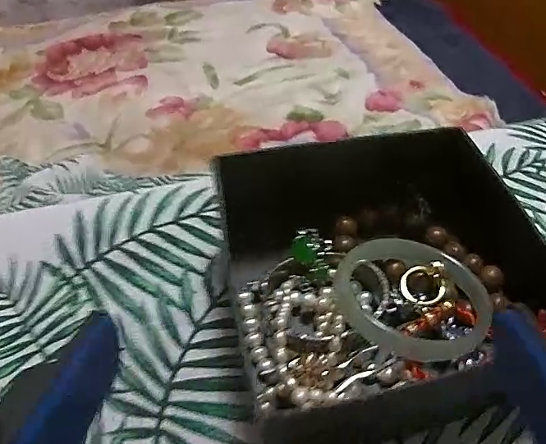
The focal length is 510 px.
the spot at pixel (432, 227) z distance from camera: 25.6 cm.
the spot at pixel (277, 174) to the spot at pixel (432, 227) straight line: 8.7 cm.
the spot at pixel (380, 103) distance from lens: 87.3 cm.
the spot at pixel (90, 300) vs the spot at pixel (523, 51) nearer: The spot at pixel (90, 300).
